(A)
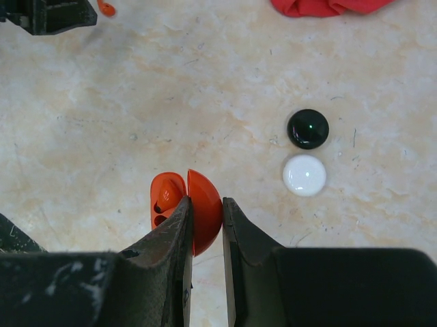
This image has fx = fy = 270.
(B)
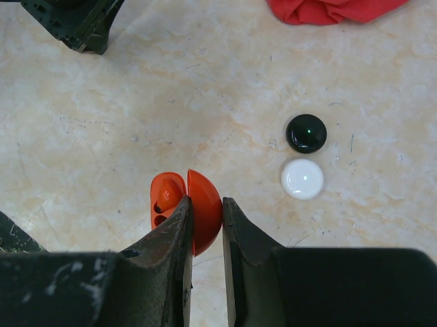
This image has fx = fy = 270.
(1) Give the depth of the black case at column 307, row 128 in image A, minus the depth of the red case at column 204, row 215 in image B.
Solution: 17.6 centimeters
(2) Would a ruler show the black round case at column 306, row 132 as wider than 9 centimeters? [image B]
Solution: no
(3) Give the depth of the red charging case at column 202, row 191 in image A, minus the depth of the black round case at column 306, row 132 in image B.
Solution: -17.9 centimeters
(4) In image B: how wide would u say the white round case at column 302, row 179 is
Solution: 4.8 centimeters
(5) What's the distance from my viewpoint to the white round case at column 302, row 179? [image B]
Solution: 31.0 centimeters
